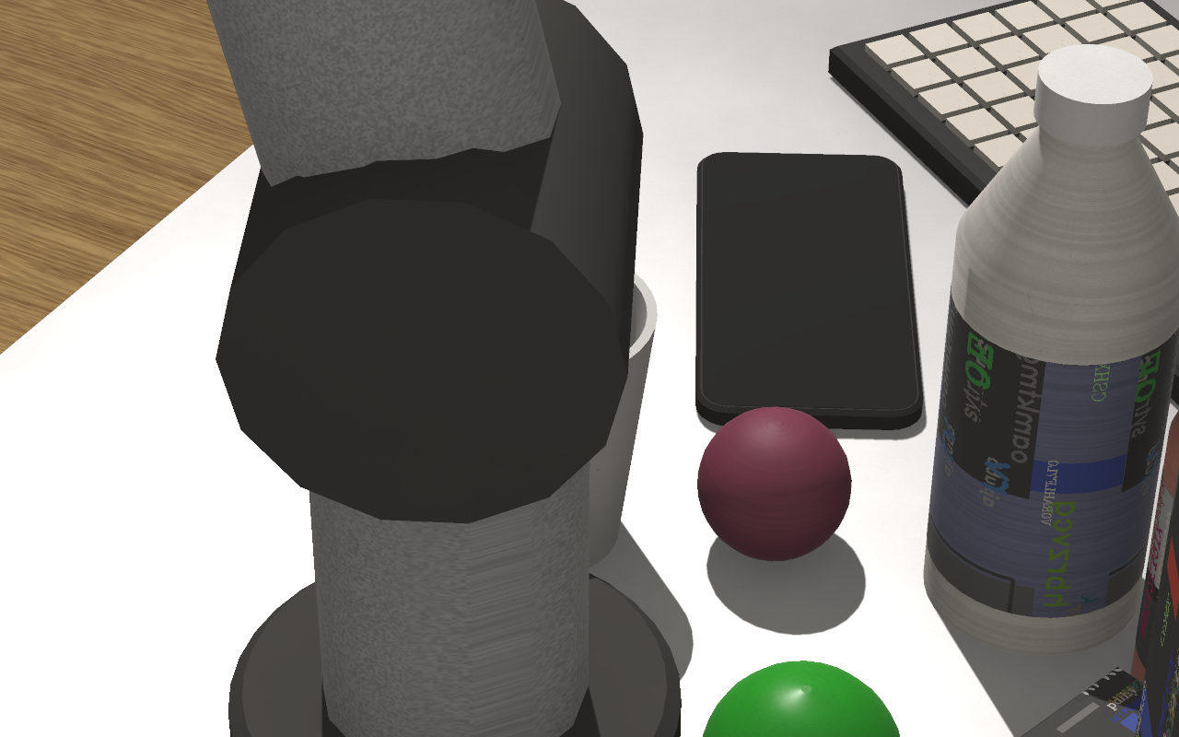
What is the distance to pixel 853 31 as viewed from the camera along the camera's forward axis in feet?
3.739

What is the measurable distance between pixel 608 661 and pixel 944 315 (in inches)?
9.44

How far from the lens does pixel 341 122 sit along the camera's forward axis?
65.0cm

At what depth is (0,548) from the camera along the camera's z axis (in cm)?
89.6

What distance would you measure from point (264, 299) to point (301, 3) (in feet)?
0.230

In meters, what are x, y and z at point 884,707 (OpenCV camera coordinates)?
(0.078, 0.090, 0.781)

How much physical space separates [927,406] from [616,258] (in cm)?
29.7

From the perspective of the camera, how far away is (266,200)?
0.677 metres

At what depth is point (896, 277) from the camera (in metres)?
0.996

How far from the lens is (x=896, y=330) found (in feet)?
3.190

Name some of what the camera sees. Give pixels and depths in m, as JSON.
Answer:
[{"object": "ball", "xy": [774, 484], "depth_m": 0.862}, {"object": "phone", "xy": [805, 290], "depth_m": 0.990}]

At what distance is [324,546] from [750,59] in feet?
1.408

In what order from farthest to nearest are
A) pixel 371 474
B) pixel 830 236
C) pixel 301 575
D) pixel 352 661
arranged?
pixel 830 236 → pixel 301 575 → pixel 352 661 → pixel 371 474

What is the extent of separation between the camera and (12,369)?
0.967 m

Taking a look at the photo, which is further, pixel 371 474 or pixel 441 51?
pixel 371 474

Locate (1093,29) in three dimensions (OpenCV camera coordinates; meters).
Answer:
(0.189, -0.127, 1.109)

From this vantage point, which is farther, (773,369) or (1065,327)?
(773,369)

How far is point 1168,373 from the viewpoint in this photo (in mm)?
816
